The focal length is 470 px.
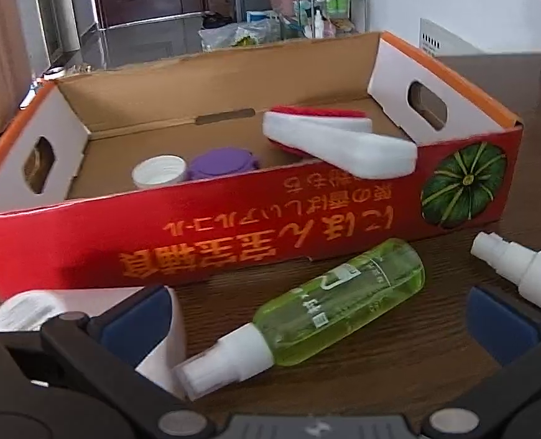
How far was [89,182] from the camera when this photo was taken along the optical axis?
0.368 m

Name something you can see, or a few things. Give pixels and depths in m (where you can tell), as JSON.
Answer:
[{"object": "white-and-red case", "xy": [342, 148], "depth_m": 0.187}, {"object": "red cardboard box", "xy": [236, 238], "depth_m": 0.247}, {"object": "white lid", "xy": [160, 171], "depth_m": 0.337}, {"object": "green spray bottle", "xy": [342, 300], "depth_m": 0.208}, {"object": "white square bottle", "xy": [31, 307], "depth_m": 0.182}, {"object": "purple lid", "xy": [224, 164]}]

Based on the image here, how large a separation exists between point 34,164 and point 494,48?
1.077 metres

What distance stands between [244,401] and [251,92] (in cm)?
31.0

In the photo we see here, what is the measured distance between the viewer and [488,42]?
1.030 metres

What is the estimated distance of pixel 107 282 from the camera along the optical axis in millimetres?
251

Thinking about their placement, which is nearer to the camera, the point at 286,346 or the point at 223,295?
the point at 286,346

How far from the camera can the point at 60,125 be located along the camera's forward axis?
1.229ft

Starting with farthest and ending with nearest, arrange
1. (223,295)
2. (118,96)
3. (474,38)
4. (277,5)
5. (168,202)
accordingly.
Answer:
(277,5) > (474,38) > (118,96) > (223,295) > (168,202)

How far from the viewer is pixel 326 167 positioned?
0.749 ft

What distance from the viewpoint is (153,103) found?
42.3cm

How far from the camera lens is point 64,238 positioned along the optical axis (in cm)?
22.7

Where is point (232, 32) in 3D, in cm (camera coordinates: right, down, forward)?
(-24.3, -109.5, 258.9)

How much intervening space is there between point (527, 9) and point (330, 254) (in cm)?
91.8

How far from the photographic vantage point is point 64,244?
23.0cm

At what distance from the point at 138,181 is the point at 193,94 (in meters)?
0.132

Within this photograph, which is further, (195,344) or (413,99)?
(413,99)

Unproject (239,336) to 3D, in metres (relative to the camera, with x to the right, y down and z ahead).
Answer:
(-0.014, 0.051, 0.200)
